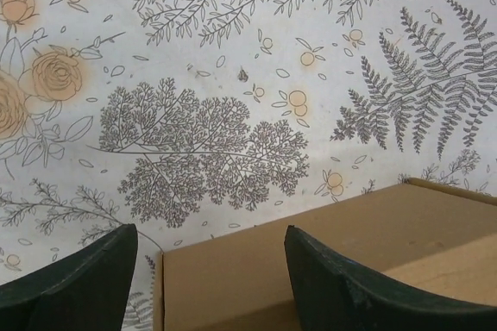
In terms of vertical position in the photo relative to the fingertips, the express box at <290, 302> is further down.
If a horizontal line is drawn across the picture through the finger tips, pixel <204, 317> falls below it.
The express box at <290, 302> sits 1.7 inches from the gripper's fingertips.
